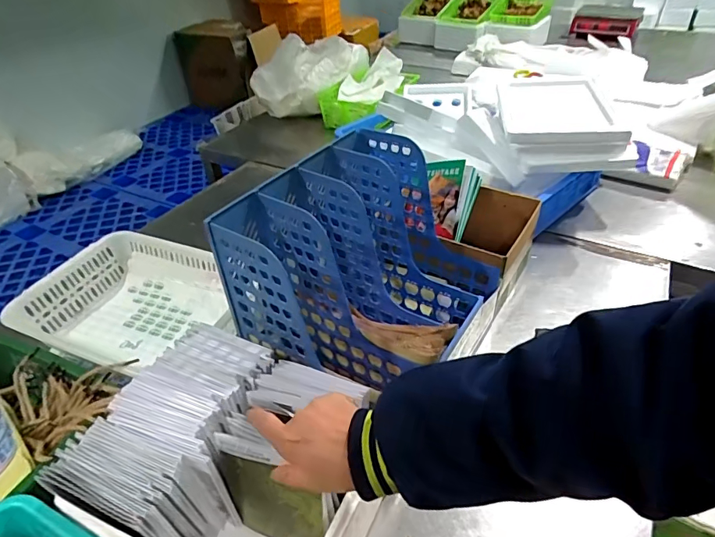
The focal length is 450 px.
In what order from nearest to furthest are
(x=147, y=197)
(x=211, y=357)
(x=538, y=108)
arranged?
(x=211, y=357), (x=538, y=108), (x=147, y=197)

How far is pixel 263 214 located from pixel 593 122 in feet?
3.125

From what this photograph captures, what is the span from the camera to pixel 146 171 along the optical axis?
2.476 m

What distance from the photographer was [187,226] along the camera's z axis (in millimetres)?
1047

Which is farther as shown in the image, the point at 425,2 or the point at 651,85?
the point at 425,2

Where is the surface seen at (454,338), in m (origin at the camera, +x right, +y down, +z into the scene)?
(0.128, 0.092, 0.593)

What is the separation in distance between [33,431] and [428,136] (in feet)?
2.832

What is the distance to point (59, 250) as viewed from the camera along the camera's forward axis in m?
1.967

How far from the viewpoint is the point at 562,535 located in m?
0.521

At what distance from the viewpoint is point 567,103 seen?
42.28 inches

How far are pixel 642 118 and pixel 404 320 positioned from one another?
3.401 ft

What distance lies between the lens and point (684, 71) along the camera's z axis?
152.5 cm

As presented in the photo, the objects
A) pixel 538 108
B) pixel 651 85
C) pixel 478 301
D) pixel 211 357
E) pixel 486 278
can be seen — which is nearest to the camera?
pixel 211 357

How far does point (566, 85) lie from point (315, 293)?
805 mm

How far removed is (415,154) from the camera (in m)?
0.686

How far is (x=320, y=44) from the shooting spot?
54.97 inches

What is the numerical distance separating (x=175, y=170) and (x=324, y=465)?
2.433 m

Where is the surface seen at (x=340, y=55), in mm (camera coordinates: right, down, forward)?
(-52, -662, 1398)

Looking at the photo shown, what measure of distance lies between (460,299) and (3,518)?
0.602m

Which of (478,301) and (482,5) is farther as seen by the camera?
(482,5)

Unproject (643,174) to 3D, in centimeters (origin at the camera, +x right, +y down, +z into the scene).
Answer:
(67.5, -22.2, 106.5)

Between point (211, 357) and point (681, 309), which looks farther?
point (211, 357)

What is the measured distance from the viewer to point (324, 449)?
382 mm
